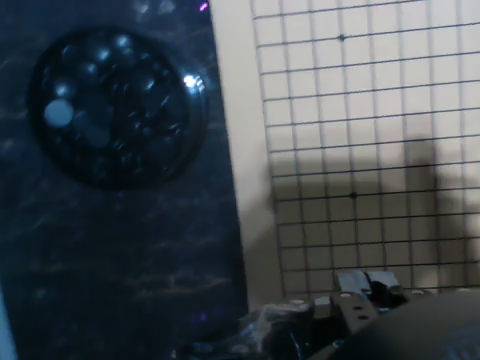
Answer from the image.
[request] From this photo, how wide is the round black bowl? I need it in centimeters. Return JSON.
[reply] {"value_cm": 14}
